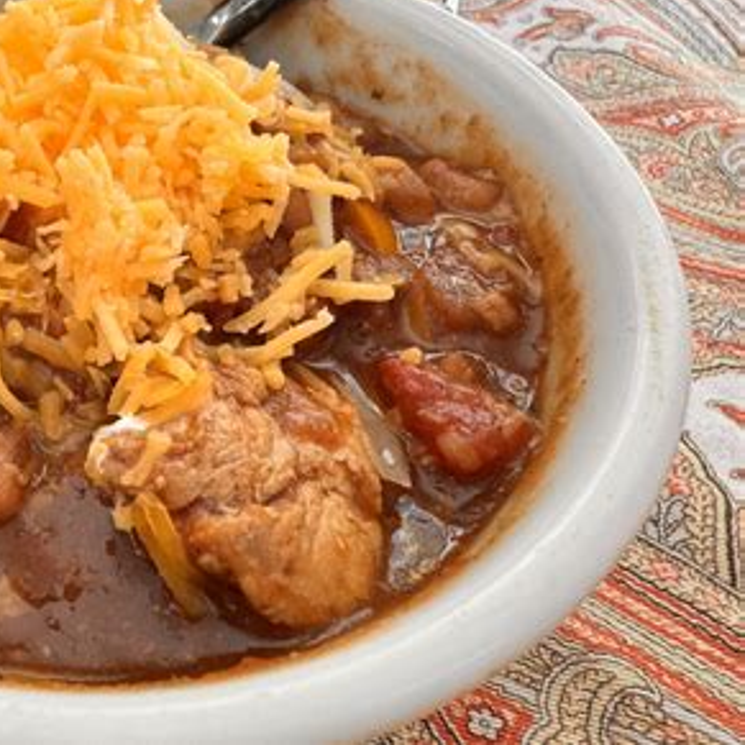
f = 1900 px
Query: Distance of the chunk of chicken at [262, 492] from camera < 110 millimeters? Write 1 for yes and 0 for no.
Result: 0
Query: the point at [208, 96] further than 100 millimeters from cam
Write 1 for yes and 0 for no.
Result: 1
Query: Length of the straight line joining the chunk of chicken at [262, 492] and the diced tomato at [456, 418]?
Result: 30 millimeters
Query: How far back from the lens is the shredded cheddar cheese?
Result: 250 millimeters
